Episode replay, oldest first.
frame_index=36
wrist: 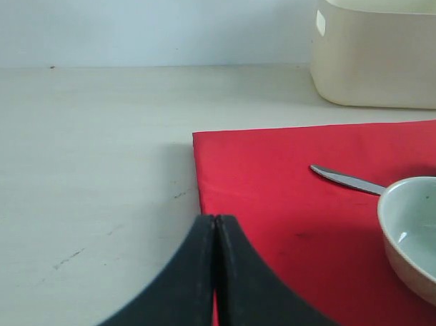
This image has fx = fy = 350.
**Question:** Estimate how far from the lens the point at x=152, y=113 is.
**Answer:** approximately 503 mm

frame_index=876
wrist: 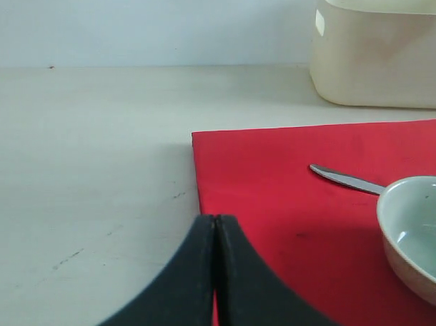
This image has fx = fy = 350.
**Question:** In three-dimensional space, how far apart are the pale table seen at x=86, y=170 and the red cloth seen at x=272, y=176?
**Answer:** approximately 210 mm

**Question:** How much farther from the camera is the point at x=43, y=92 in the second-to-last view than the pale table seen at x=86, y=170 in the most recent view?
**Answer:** 150 mm

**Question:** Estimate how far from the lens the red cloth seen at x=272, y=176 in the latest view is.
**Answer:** approximately 377 mm

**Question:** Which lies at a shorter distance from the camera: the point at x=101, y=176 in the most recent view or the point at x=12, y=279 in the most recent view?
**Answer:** the point at x=12, y=279 in the most recent view

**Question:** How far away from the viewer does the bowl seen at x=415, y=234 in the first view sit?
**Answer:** approximately 315 mm

